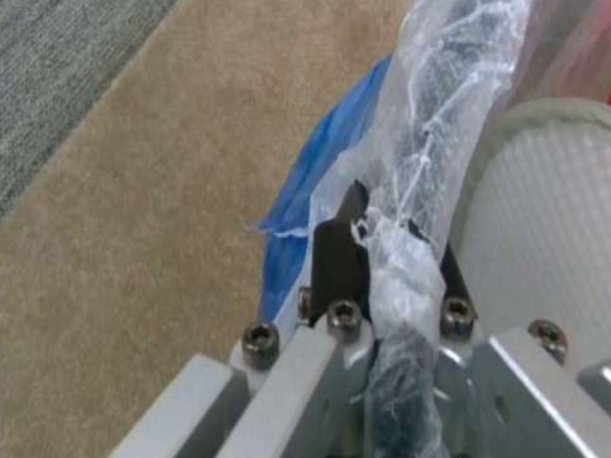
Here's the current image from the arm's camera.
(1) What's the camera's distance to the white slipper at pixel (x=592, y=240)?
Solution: I'd say 12.4 centimetres.
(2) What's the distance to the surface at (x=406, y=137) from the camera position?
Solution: About 10.8 centimetres.
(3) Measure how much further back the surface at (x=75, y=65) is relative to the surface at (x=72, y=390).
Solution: The surface at (x=75, y=65) is farther by 10.9 centimetres.
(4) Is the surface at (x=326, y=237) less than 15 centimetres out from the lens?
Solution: yes
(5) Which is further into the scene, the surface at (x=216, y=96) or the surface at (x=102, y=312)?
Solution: It would be the surface at (x=216, y=96).
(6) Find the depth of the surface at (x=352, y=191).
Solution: About 12.7 centimetres from the camera.
